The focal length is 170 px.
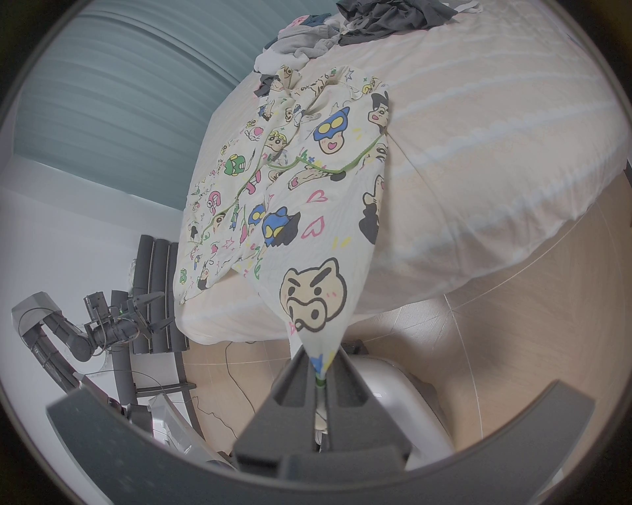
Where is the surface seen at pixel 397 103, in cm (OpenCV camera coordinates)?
(10.2, -18.7, 15.7)

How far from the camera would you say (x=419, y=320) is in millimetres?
447

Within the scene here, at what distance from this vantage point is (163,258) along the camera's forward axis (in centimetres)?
146.2

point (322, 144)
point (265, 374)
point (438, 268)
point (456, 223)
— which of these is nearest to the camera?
point (456, 223)

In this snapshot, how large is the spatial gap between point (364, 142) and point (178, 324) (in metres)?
0.60

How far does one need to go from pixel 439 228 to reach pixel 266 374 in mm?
953

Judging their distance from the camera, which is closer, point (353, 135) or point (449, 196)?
point (449, 196)

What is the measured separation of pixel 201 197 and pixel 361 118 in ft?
1.47

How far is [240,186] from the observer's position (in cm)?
27.5

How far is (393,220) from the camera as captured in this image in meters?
0.14

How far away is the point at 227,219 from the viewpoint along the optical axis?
28.6cm

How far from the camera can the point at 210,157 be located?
1.712ft

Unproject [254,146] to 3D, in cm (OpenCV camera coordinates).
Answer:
(-12.0, -20.6, 28.7)

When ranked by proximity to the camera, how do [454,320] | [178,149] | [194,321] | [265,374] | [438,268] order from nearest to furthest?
[438,268]
[194,321]
[454,320]
[265,374]
[178,149]

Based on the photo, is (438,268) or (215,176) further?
(215,176)

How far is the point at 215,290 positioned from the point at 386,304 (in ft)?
0.91

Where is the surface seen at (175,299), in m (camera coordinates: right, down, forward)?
(-0.412, 0.138, 0.404)

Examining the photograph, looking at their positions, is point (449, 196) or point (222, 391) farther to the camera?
point (222, 391)

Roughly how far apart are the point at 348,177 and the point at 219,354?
53.23 inches

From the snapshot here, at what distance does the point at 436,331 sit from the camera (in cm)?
41.1

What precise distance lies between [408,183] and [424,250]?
2.44 inches

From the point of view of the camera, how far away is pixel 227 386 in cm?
89.3

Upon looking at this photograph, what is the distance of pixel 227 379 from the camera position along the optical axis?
0.91m
